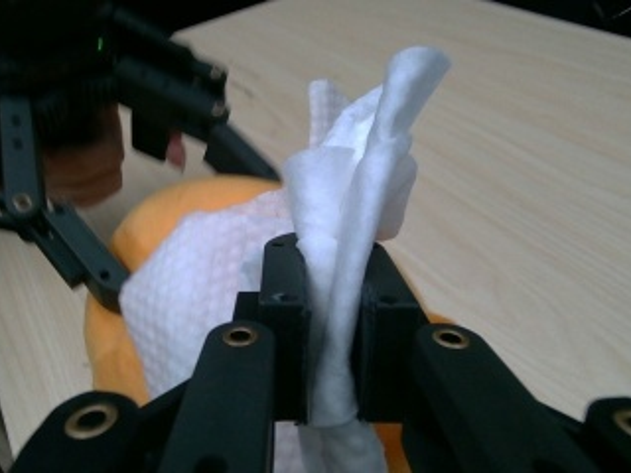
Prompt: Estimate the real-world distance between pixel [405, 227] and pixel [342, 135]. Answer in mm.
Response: 187

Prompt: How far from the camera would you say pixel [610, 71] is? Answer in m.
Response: 0.405

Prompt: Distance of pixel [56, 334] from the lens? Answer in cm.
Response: 22.8

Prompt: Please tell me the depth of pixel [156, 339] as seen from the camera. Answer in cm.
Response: 9.8

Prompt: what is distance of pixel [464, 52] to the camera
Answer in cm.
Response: 44.3

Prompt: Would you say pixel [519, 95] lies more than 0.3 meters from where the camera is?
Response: yes

